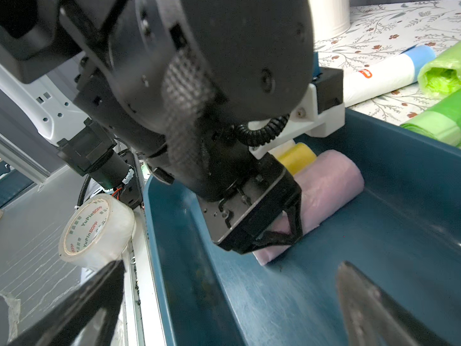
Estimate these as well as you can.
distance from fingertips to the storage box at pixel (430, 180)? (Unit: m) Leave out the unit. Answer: 0.19
